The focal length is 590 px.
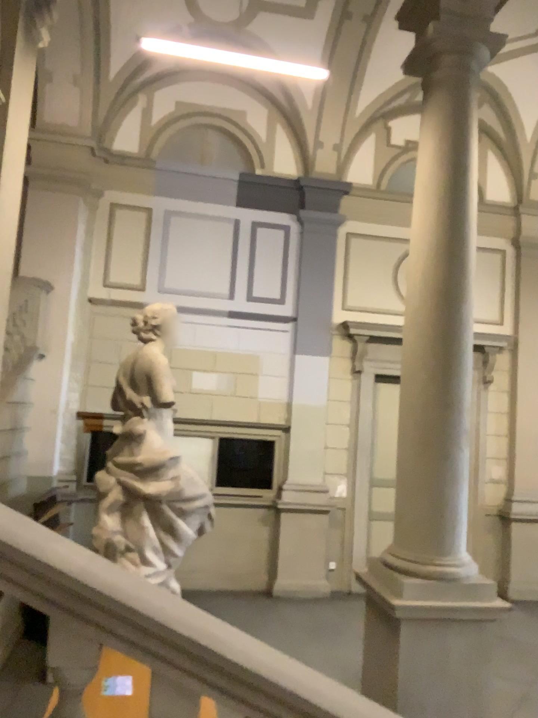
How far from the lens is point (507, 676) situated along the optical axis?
4168 mm

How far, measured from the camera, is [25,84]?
161 inches

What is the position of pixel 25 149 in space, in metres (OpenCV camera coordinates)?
(-1.82, -1.54, 4.38)

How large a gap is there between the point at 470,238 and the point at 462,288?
0.44 m

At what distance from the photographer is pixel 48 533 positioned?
1.61 meters

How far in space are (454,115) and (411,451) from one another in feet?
8.61

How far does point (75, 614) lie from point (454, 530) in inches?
136

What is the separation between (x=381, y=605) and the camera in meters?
4.42

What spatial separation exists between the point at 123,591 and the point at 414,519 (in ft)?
10.8

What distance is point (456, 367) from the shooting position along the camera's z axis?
438 centimetres

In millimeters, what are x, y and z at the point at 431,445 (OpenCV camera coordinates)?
(1206, 665, 4406)

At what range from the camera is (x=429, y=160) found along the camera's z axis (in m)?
4.68

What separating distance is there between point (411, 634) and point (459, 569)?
1.88 ft

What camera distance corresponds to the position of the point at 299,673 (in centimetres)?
163

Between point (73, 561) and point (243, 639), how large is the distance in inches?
20.1

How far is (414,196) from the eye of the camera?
15.6 feet

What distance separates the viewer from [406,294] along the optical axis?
4707 millimetres

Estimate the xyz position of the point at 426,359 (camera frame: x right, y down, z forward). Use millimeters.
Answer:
(1184, 16, 4484)
